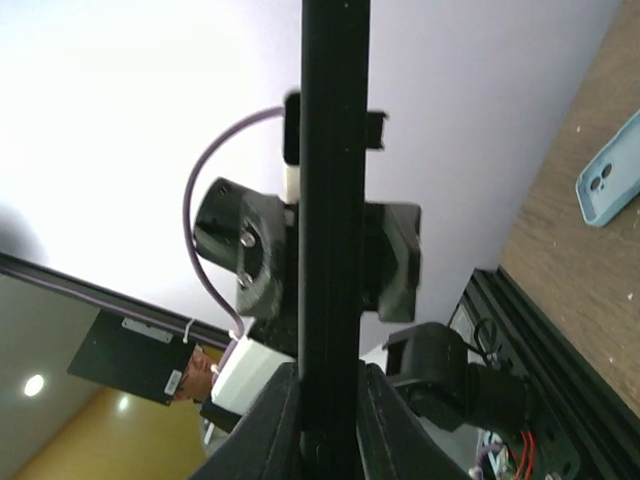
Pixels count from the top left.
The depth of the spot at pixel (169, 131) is 0.670 m.
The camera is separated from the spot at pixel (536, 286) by 0.479 m.
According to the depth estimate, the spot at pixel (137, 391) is 0.886 m from the camera.
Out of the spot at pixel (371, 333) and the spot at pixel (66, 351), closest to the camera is the spot at pixel (371, 333).
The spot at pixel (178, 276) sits 0.757 m from the camera.
